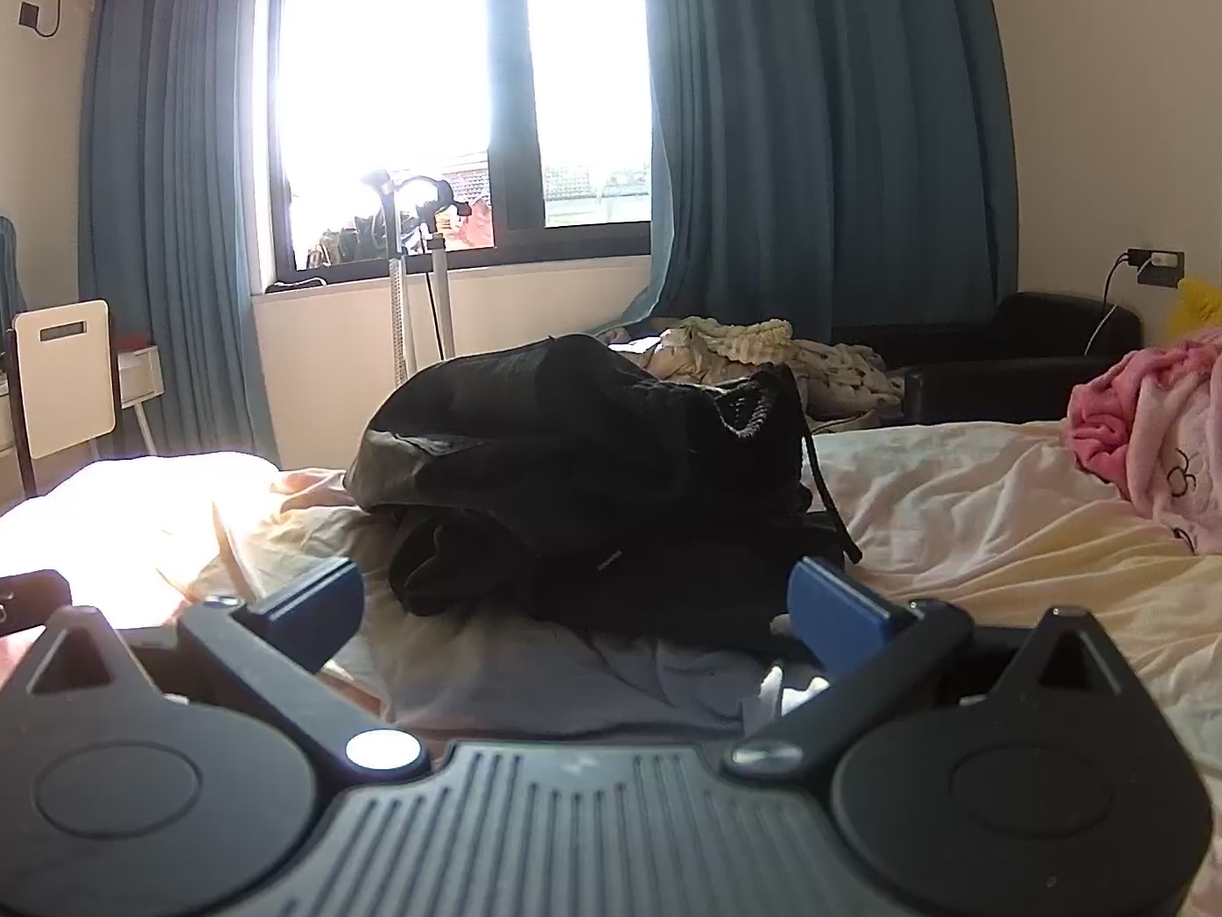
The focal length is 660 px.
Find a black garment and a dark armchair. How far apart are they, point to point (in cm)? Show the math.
Black garment: pixel (568, 486), depth ≈ 45.5 cm
Dark armchair: pixel (1015, 368), depth ≈ 106.8 cm
Gap across the image ≈ 87.2 cm
Depth gap = 106.8 − 45.5 = 61.3 cm
Total distance = √(gap across the image² + depth gap²) = √(87.2² + 61.3²) = 106.6 cm
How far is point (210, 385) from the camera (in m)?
1.844
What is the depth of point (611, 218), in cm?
193.6
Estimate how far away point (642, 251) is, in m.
1.851
